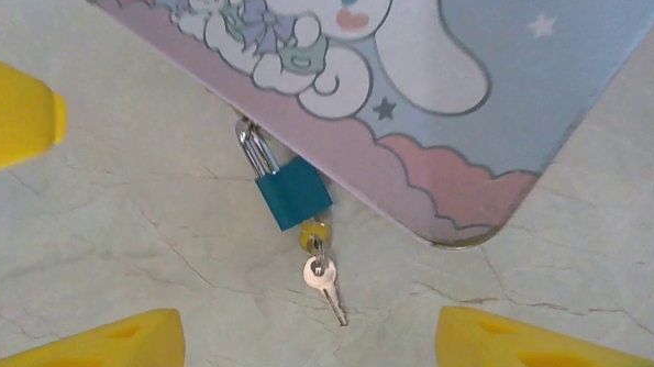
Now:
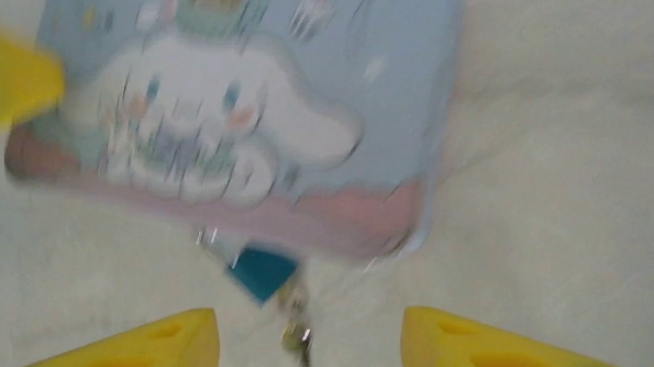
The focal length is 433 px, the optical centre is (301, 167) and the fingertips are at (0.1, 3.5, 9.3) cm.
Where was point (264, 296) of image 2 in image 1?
[285, 224]
